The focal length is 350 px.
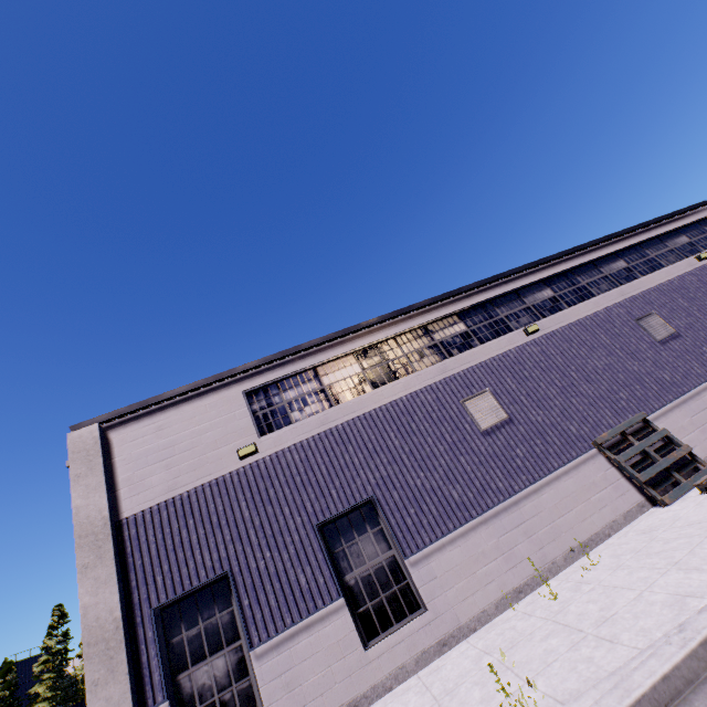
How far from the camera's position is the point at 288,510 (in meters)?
8.24

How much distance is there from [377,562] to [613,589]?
4370 millimetres

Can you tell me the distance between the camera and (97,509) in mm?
7848

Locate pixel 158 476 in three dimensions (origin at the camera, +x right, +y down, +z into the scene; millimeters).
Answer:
(-4675, 2954, 8477)

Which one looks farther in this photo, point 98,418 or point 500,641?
point 98,418

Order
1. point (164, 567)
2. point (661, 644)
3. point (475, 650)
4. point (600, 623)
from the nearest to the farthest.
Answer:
point (661, 644) → point (600, 623) → point (475, 650) → point (164, 567)

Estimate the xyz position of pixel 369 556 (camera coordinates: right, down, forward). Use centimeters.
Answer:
(36, 457, 797)

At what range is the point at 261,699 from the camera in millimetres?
6539

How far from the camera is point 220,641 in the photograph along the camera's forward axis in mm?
7023

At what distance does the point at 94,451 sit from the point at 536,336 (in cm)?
1286

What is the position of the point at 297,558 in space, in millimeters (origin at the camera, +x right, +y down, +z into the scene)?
(-1221, 4486, 7738)

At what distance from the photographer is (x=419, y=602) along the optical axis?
7562 mm

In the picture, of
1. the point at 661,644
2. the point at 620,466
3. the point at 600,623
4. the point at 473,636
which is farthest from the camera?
the point at 620,466

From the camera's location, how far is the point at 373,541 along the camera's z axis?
8.13 m

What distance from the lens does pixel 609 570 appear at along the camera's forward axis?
654cm

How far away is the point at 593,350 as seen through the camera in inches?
445

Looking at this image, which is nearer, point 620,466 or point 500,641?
point 500,641

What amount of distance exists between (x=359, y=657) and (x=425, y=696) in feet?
5.39

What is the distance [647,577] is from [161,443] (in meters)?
10.1

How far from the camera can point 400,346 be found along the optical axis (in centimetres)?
1112

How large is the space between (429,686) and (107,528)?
706 cm

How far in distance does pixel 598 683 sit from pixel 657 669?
63cm

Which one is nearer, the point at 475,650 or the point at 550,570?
the point at 475,650
